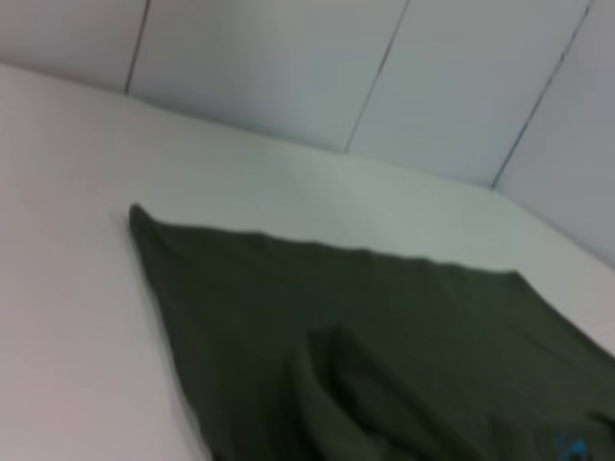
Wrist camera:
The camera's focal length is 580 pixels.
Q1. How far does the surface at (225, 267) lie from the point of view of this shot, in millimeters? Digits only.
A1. 512

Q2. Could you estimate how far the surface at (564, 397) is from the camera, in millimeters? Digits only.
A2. 520

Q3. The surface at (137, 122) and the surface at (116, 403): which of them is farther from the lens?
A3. surface at (137, 122)

